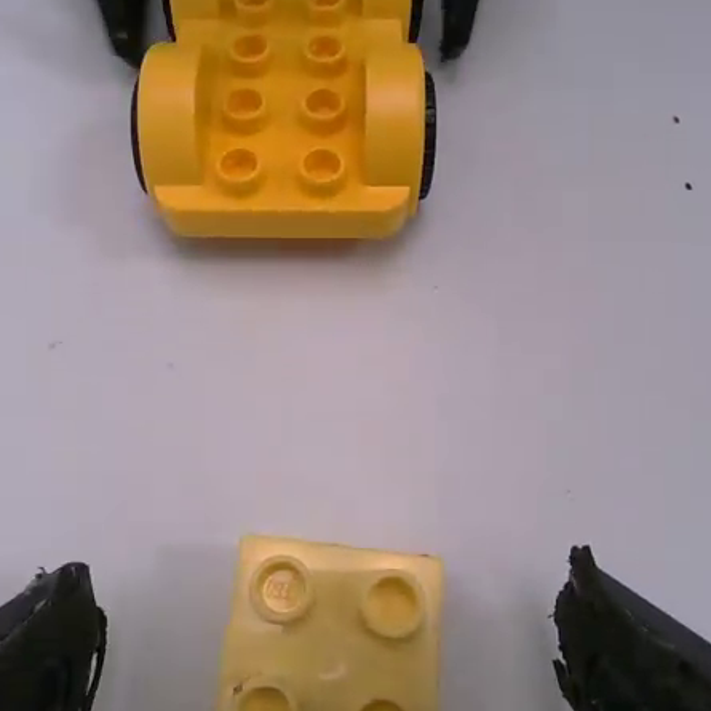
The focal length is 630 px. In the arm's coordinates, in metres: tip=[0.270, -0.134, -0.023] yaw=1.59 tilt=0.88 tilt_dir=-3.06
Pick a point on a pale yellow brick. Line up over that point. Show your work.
Pale yellow brick: at (331, 665)
Where the gripper would land: (323, 601)
Gap right in the picture ≈ 0.001 m
Gap up in the picture ≈ -0.009 m
Picture right, in the arm's axes = (cos(yaw), sin(yaw)) = (cos(1.59), sin(1.59)) = (-0.019, 1.000)
Picture up, in the arm's axes = (-sin(yaw), cos(yaw)) = (-1.000, -0.019)
Move = gap right · picture right + gap up · picture up = 0.001 · (-0.019, 1.000) + (-0.009) · (-1.000, -0.019) = (0.009, 0.001) m
New position = tip + move = (0.270, -0.134) + (0.009, 0.001) = (0.279, -0.133) m
Distance to move = √(0.009² + 0.001²) = 0.009 m
Lined up already (within 0.02 m)? 0.009 < 0.02, so yes
